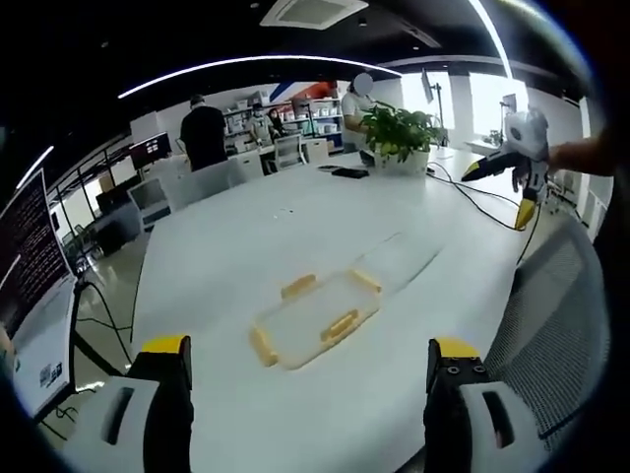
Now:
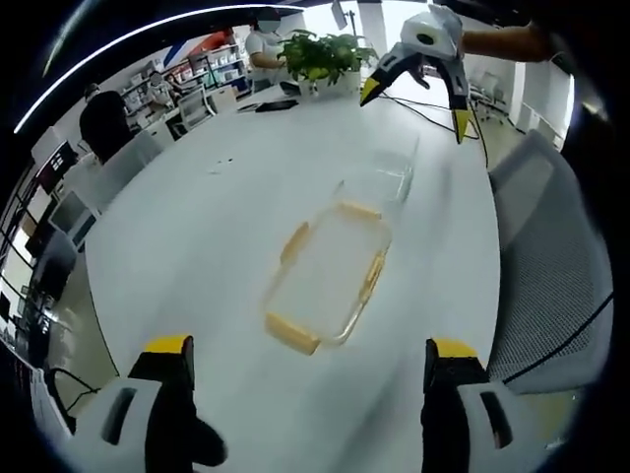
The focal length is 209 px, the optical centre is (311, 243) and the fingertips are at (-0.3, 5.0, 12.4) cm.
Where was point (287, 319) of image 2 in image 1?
[265, 338]
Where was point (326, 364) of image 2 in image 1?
[278, 377]
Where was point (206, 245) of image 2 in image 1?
[242, 268]
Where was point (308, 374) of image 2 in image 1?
[261, 380]
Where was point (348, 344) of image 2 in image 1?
[301, 370]
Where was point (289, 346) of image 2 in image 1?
[258, 355]
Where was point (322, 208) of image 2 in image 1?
[337, 269]
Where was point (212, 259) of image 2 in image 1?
[240, 279]
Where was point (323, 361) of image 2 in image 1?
[276, 374]
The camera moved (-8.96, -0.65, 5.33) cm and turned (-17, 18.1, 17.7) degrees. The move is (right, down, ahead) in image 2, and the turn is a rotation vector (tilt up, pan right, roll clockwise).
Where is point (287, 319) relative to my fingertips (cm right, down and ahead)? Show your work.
Match in image 1: (265, 338)
Lens distortion: small
Corrected for the turn = (265, 338) rotated by (17, -18.1, -17.7) degrees = (221, 296)
Disparity in x = 221 − 287 = -66 px
Pixels from centre = 221 − 311 = -90 px
Depth = (focal length × move right − pixels from centre × move ahead) ÷ disparity = (209 × (-8.96) − (-90) × 5.33) ÷ (-66) = (-1872.64 − (-479.7)) ÷ (-66) = -1392.94 ÷ (-66) = 21.1 cm
Right of the camera ≈ -2.6 cm
Down from the camera ≈ 8.1 cm
From the fingertips = (right, down, depth) − fingertips = (-2.6, 8.1, 21.1) − (-0.3, 5.0, 12.4) = (-2.3, 3.1, 8.7) cm
Would closing now pinch that exact spot? no
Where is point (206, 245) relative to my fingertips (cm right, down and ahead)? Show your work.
Match in image 1: (242, 268)
Lens distortion: too large to triangulate
Estimated depth ≈ 30.4 cm
Right of the camera ≈ -16.9 cm
Down from the camera ≈ 0.3 cm
From the fingertips = (right, down, depth) − fingertips = (-16.9, 0.3, 30.4) − (-0.3, 5.0, 12.4) = (-16.6, -4.7, 18.0) cm
Would closing now pinch that exact spot? no
